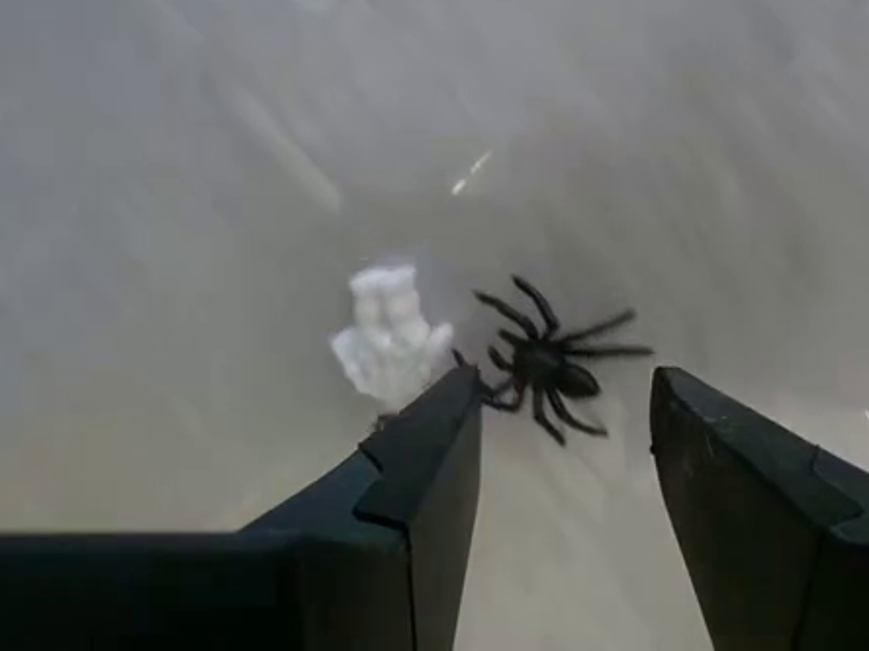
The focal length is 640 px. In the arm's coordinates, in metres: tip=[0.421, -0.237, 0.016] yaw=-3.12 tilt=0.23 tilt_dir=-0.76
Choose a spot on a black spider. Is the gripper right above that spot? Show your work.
Black spider: pixel (554, 362)
Where the gripper would land: (583, 394)
Gap right in the picture: about -0.005 m
Gap up in the picture: about 0.006 m
Picture right, in the arm's axes = (cos(yaw), sin(yaw)) = (cos(-3.12), sin(-3.12)) = (-1.000, -0.022)
Picture up, in the arm's axes = (-sin(yaw), cos(yaw)) = (0.022, -1.000)
Move = gap right * picture right + gap up * picture up = -0.005 * (-1.000, -0.022) + 0.006 * (0.022, -1.000) = (0.005, -0.006) m
Goal = tip + move = (0.421, -0.237) + (0.005, -0.006) = (0.426, -0.243) m
Distance to move = sqrt(0.005^2 + (-0.006)^2) = 0.008 m
Lined up (within 0.02 m)? 0.008 < 0.02, so yes
